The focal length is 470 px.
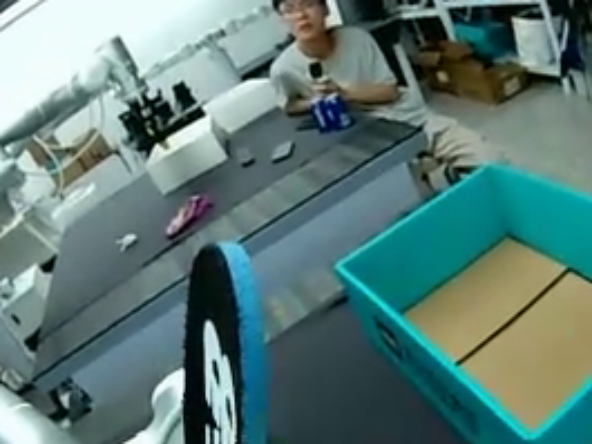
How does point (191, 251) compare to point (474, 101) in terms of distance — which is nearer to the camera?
point (191, 251)

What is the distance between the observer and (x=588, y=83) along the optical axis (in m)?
2.60

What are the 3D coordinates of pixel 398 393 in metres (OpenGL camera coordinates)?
(0.138, -0.220, -0.573)

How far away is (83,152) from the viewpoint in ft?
13.04

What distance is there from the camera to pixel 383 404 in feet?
1.86

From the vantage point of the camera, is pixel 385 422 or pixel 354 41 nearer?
pixel 385 422

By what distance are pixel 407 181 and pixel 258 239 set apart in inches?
18.24

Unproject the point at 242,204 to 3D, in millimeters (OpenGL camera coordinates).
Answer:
(-157, 54, -1386)

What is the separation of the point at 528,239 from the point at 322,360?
376 mm

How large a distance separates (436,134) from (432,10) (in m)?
2.72

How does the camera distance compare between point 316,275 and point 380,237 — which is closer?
point 380,237

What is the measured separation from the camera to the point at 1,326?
1739mm

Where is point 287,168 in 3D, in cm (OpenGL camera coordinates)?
(-2.6, 16.9, -146.9)

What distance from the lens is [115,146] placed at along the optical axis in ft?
13.60

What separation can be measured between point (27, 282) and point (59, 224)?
58.21 inches

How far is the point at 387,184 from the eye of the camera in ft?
4.25

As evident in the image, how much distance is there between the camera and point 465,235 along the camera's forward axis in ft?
2.27

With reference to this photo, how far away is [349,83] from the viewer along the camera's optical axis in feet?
5.86

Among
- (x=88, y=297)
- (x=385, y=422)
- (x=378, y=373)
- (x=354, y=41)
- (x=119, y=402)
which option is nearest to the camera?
(x=385, y=422)

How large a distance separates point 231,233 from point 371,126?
1.907 ft

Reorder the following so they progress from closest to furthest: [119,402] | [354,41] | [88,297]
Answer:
[119,402], [88,297], [354,41]

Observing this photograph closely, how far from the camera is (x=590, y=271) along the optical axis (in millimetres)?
559

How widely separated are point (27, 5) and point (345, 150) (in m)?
3.81
